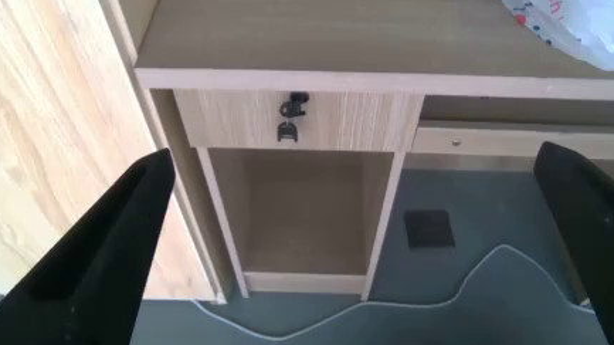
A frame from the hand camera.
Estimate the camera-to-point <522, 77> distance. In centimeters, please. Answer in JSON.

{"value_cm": 53.1}

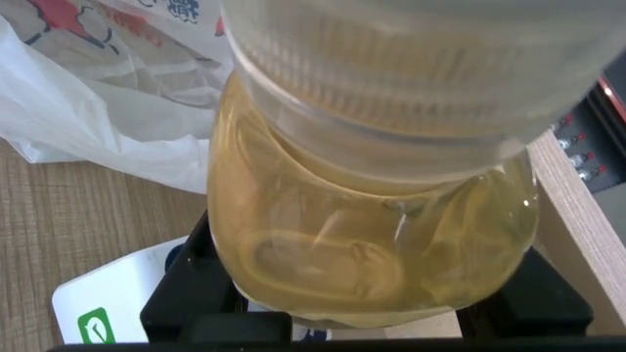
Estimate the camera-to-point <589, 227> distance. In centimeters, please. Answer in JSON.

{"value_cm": 27.5}

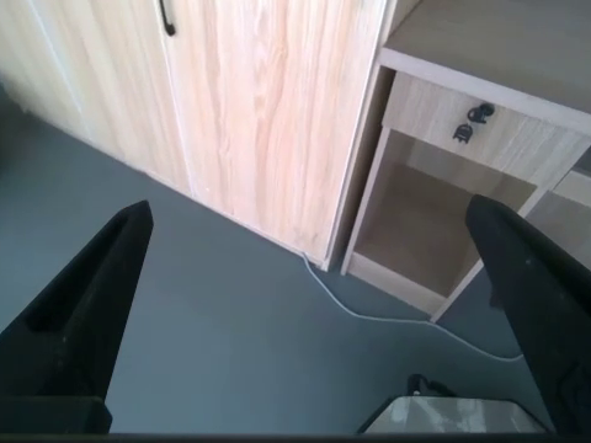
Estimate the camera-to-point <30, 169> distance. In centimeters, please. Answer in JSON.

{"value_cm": 137.8}

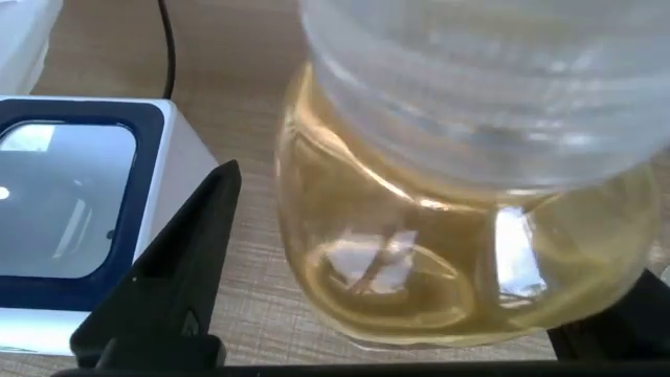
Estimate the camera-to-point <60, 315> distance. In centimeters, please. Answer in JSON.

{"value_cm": 12.2}

